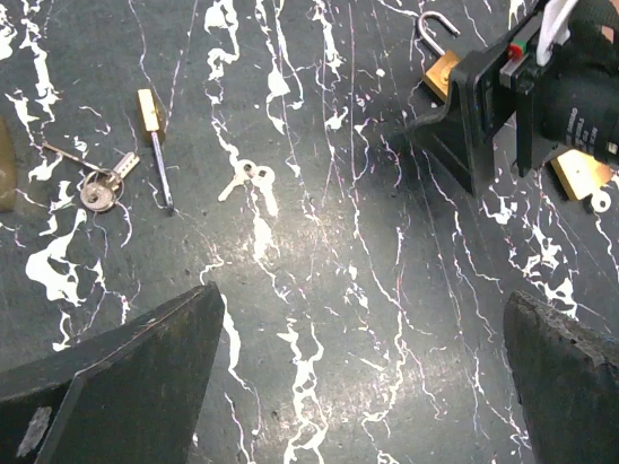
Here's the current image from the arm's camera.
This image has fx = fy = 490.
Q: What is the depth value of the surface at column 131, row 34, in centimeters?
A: I'd estimate 33.7 centimeters.
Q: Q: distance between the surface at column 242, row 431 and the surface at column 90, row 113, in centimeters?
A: About 22.5 centimeters, straight-line.
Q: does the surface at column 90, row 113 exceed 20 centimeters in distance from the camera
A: Yes.
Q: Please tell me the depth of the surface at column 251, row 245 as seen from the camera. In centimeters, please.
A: 33.5 centimeters, roughly.
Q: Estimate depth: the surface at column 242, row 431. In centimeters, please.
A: I'd estimate 31.9 centimeters.
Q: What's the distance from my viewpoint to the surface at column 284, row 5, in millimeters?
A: It's roughly 361 millimeters from the lens.
